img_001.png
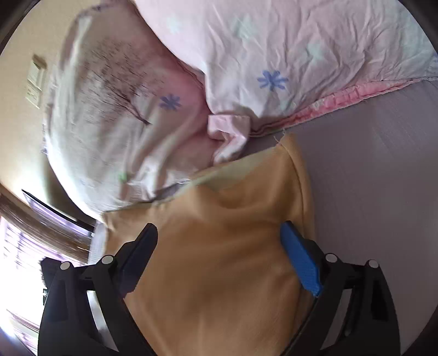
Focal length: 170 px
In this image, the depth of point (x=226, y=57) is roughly 128 millimetres.
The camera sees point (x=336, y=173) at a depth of 103 millimetres.
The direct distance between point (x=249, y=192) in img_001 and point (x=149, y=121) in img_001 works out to 158 millimetres.
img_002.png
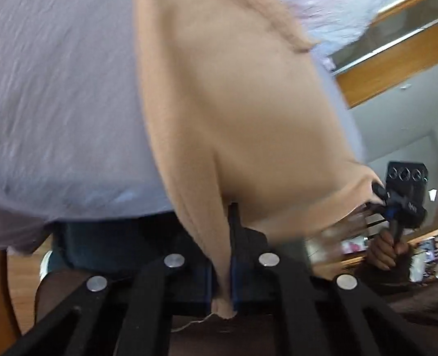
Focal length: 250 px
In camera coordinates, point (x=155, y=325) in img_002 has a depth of 55 millimetres.
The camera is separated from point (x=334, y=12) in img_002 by 545 millimetres.
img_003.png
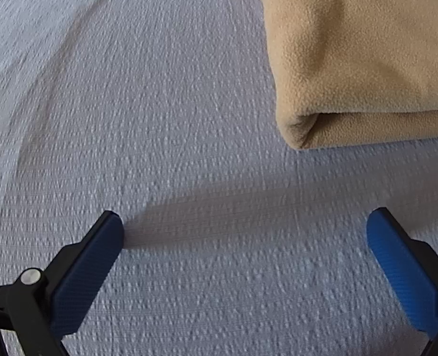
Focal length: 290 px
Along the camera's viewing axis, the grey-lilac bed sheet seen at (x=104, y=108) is 140 millimetres out.
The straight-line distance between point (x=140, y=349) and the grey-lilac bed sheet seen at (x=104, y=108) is 113 millimetres.
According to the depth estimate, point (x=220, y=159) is 124 millimetres from the camera.
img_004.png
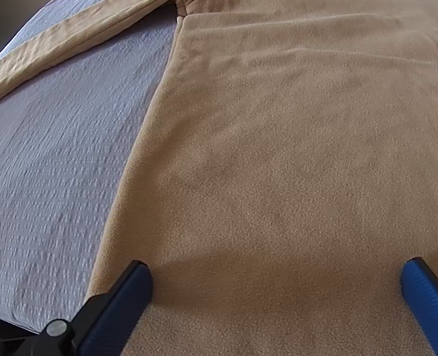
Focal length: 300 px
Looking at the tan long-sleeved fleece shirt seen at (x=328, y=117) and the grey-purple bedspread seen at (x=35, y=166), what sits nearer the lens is the tan long-sleeved fleece shirt.
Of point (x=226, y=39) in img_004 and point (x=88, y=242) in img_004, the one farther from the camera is point (x=226, y=39) in img_004.
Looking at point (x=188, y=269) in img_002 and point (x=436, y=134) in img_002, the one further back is point (x=436, y=134) in img_002.
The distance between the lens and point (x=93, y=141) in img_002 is 75 millimetres.
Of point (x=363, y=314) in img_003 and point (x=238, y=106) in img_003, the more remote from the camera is point (x=238, y=106) in img_003.
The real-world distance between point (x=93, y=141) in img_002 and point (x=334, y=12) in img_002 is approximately 744 millimetres.
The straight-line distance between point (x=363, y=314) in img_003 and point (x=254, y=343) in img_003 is 42 millimetres.
